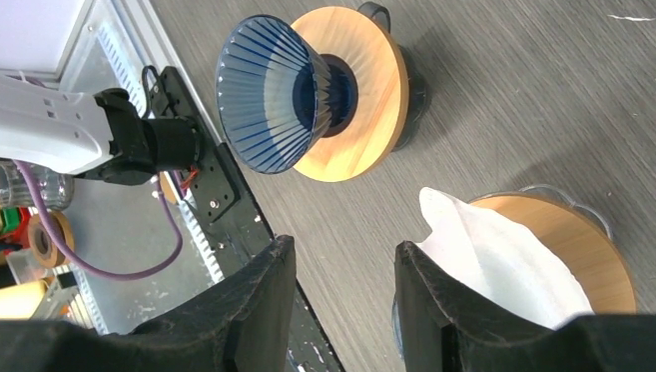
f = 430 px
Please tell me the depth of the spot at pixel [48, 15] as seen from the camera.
~66.7 cm
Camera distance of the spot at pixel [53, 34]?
~70.1 cm
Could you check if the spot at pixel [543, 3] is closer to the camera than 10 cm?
No
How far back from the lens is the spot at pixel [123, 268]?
~70.5 cm
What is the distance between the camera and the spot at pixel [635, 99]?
~26.8 cm
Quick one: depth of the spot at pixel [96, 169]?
~43.7 cm
